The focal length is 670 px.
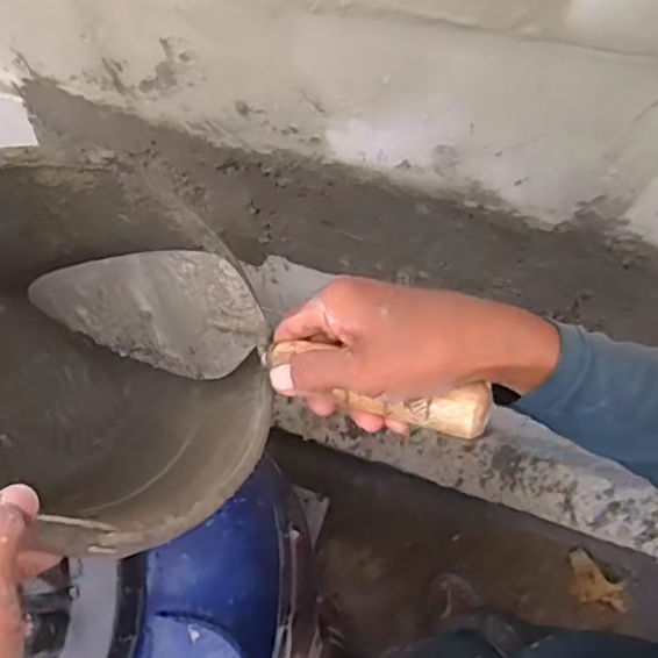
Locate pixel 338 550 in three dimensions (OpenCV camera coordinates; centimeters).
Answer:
(2.1, 47.0, 141.7)

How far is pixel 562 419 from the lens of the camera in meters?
0.37

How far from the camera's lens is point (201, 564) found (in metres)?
0.62

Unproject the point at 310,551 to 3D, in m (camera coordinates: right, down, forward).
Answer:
(-0.038, 0.469, 1.406)

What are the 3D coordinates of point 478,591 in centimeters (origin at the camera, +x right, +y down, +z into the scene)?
(30.7, 53.9, 137.1)

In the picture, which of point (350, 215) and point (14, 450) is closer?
point (14, 450)

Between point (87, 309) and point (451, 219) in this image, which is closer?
point (87, 309)

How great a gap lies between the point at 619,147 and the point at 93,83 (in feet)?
1.37

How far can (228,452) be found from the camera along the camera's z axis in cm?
46.0

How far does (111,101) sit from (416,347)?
396 millimetres

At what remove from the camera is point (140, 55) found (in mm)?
508

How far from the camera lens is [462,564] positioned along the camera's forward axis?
1386mm

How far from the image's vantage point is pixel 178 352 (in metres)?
0.47

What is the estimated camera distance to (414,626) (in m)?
1.34

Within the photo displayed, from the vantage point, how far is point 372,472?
4.788ft

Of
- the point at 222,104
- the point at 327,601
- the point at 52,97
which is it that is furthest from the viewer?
the point at 327,601

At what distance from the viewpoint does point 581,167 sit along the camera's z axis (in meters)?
0.46

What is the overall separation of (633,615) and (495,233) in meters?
1.09

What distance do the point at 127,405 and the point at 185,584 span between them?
18.5 centimetres

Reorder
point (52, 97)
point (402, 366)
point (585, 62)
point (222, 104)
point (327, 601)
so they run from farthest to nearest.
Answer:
point (327, 601), point (52, 97), point (222, 104), point (585, 62), point (402, 366)

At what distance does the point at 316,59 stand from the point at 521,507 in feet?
3.35

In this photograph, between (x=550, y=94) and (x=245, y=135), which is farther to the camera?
(x=245, y=135)

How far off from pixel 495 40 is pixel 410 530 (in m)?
1.19
